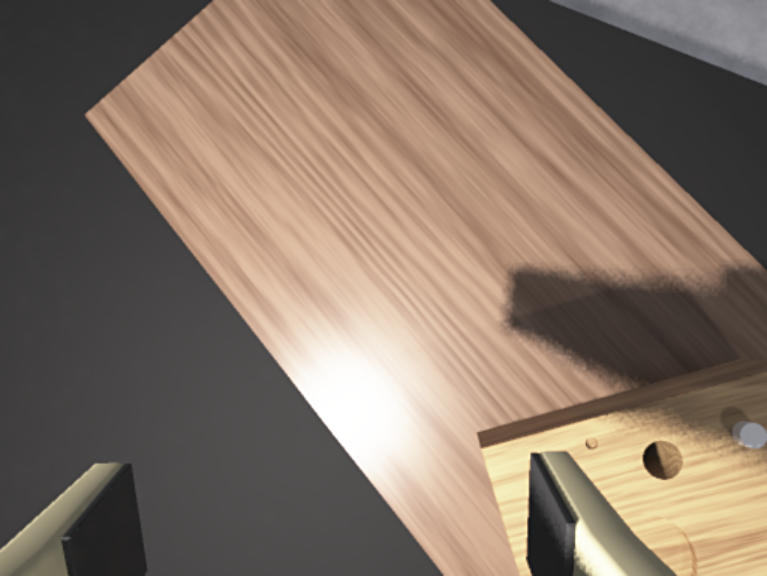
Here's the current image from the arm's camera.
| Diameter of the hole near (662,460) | 0.7 in |
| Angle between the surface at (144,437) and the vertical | 90° |
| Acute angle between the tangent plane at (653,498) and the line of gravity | 90° |
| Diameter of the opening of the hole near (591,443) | 0.2 in |
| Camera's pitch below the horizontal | 80° |
